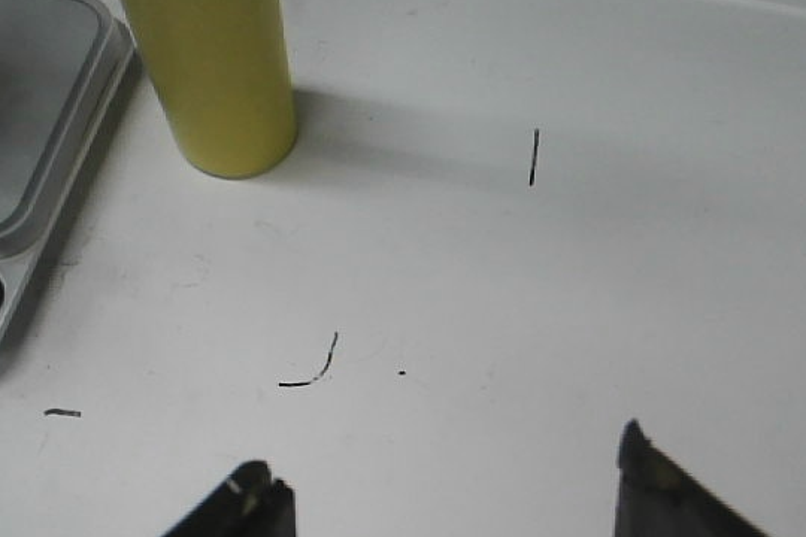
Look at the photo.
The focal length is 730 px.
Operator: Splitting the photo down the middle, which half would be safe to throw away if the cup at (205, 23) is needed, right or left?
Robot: right
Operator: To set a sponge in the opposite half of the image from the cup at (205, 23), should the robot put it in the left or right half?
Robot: right
